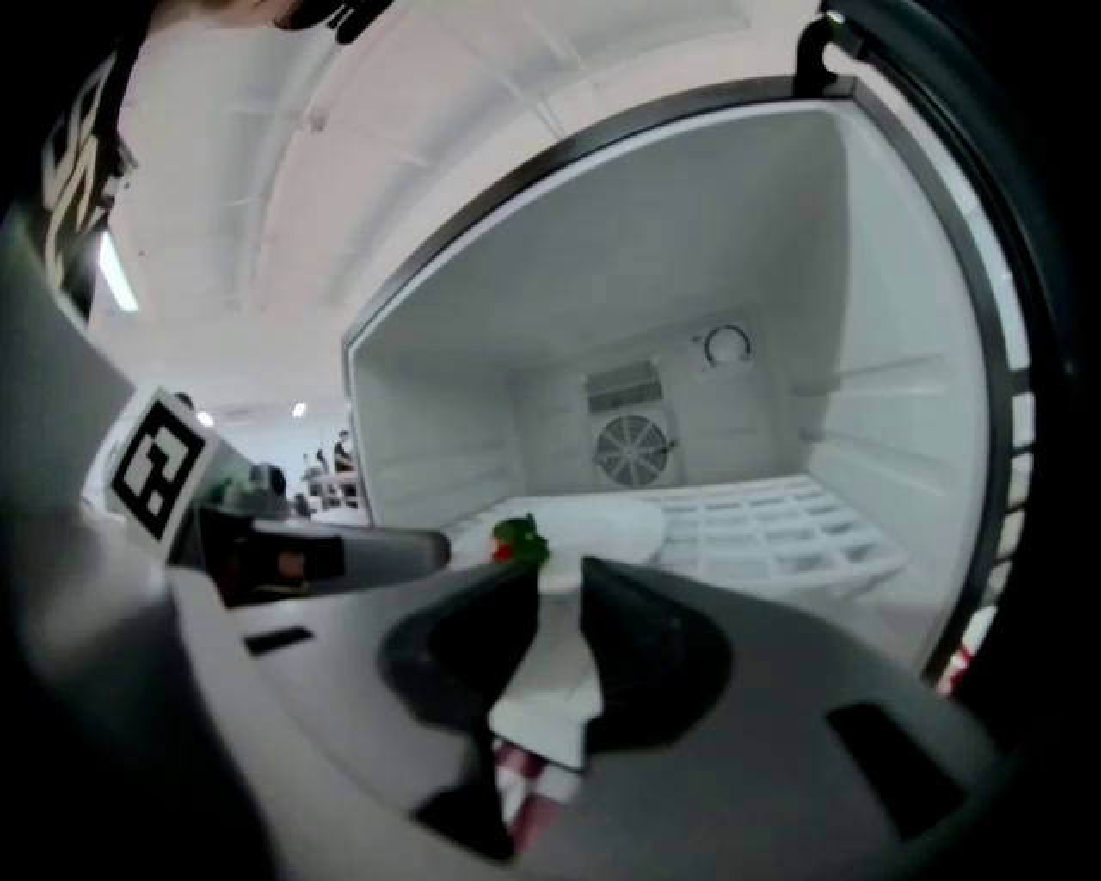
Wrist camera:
Q1. Is the round fan grille seen at x=632, y=448 more than 18 cm wide, edge to edge? Return JSON.
A1. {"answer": false}

